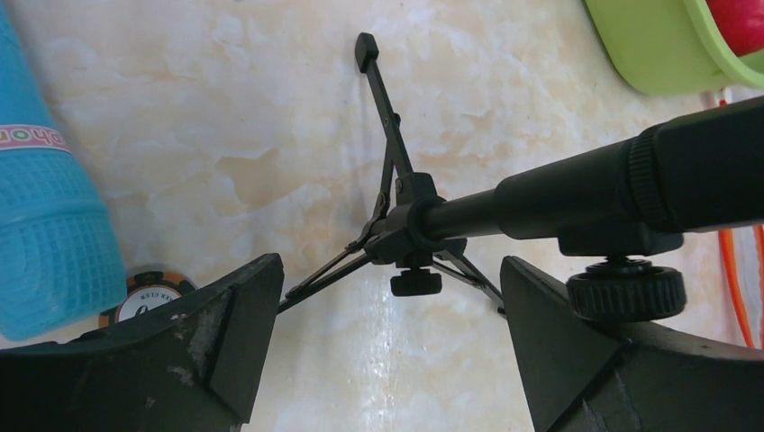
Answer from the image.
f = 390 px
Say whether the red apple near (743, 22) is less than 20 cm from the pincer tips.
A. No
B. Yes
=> A.
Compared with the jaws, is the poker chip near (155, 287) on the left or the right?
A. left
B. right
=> A.
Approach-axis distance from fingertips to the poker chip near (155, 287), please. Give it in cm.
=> 0.6 cm
